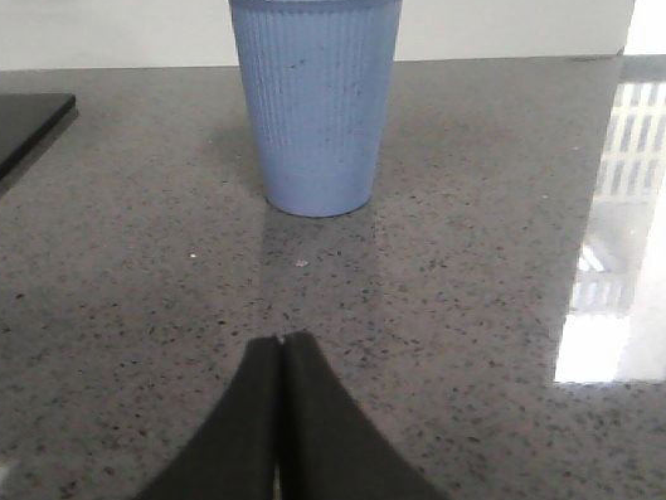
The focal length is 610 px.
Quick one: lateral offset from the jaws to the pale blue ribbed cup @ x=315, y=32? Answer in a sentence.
For the fingers to line up with the pale blue ribbed cup @ x=315, y=32, the hand should shift 1.3 cm right.

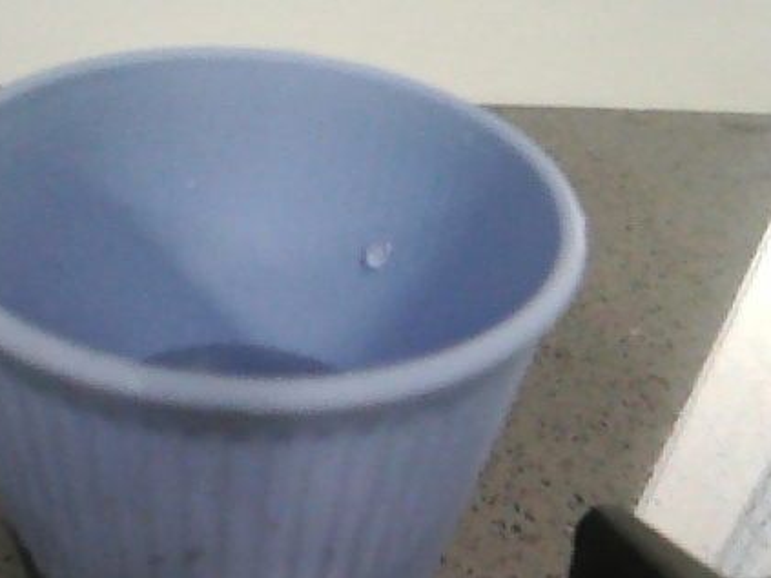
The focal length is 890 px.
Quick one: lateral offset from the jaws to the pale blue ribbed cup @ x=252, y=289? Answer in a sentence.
For the fingers to line up with the pale blue ribbed cup @ x=252, y=289, the hand should shift 0.6 cm left.

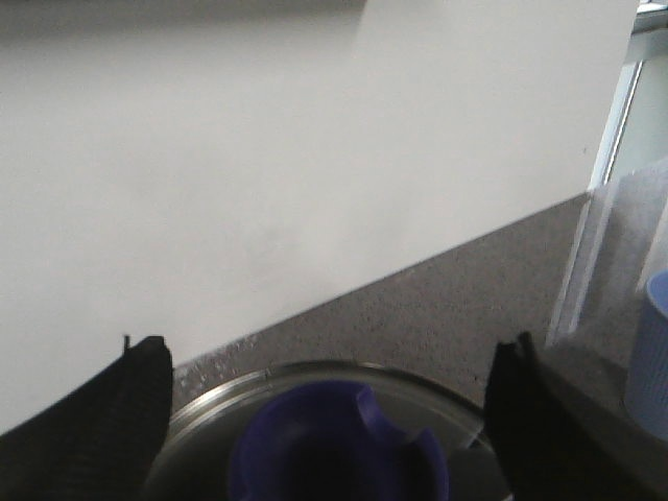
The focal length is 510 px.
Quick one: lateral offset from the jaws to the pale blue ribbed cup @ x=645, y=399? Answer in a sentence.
For the fingers to line up with the pale blue ribbed cup @ x=645, y=399, the hand should shift 24.3 cm right.

